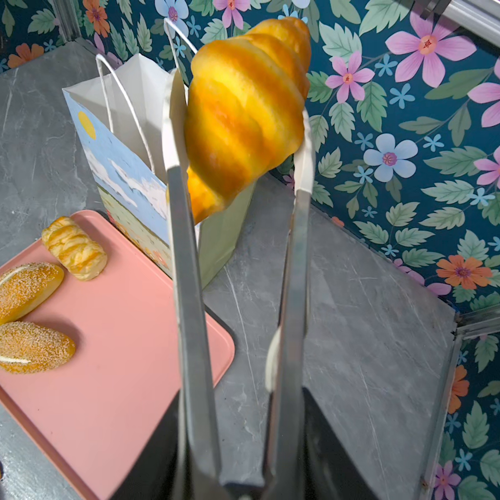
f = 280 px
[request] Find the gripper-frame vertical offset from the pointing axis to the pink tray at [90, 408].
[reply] down 29.8 centimetres
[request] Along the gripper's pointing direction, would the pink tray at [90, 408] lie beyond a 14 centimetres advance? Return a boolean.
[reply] true
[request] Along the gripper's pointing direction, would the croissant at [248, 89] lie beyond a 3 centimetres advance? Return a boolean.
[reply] true
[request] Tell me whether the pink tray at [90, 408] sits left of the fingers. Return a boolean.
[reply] true
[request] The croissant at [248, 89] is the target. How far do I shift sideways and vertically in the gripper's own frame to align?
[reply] right 0.5 centimetres and up 8.8 centimetres
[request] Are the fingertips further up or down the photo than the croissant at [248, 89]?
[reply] down
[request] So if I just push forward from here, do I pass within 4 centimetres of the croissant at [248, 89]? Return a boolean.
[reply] false
